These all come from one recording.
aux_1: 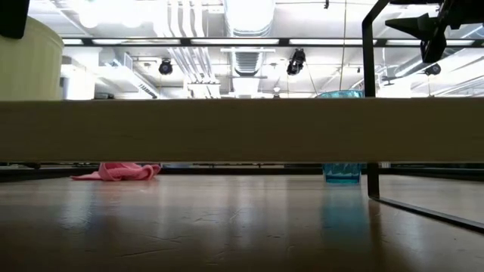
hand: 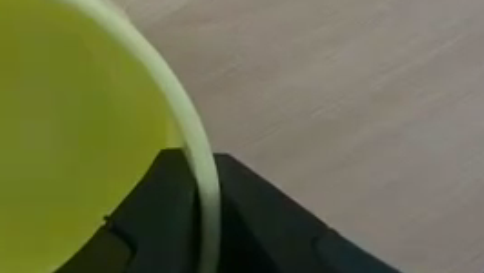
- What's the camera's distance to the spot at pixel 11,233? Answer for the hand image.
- 0.144 m.
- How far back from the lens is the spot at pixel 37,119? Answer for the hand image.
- 0.144 m.
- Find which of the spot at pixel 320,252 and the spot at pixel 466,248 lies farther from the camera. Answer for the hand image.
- The spot at pixel 466,248.
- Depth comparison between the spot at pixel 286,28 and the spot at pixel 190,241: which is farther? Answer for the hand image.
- The spot at pixel 286,28.
